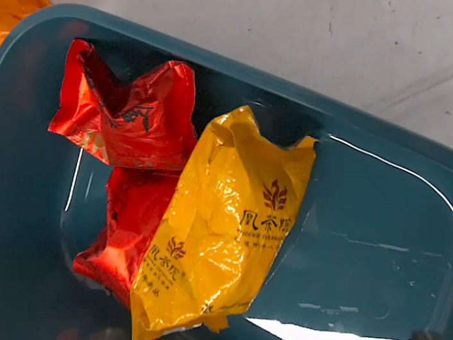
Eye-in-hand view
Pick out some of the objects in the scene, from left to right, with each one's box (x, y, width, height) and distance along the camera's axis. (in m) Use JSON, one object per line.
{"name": "red candy wrapper", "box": [49, 40, 147, 131], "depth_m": 0.200}
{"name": "red candy wrapper", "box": [73, 168, 106, 139], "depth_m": 0.217}

